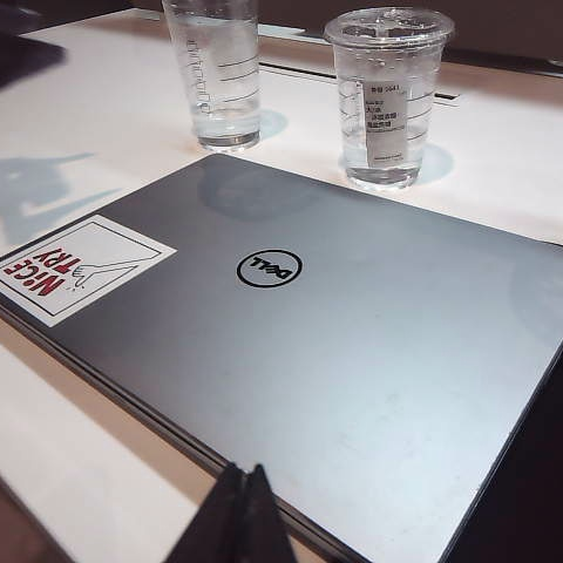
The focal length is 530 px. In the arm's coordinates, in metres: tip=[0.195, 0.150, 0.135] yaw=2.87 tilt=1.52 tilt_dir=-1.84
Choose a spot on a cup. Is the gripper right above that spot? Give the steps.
Cup: at (214, 32)
Spot straight below the gripper: below the picture
Gap right in the picture ≈ -0.071 m
Gap up in the picture ≈ 0.434 m
Picture right, in the arm's axes = (cos(yaw), sin(yaw)) = (cos(2.87), sin(2.87)) = (-0.963, 0.268)
Picture up, in the arm's axes = (-sin(yaw), cos(yaw)) = (-0.268, -0.963)
Move = gap right * picture right + gap up * picture up = -0.071 * (-0.963, 0.268) + 0.434 * (-0.268, -0.963) = (-0.048, -0.437) m
Goal = tip + move = (0.195, 0.150) + (-0.048, -0.437) = (0.147, -0.287) m
Length of the move = sqrt((-0.048)^2 + (-0.437)^2) = 0.440 m
Lined up (within 0.02 m)? 0.440 >= 0.02, so no
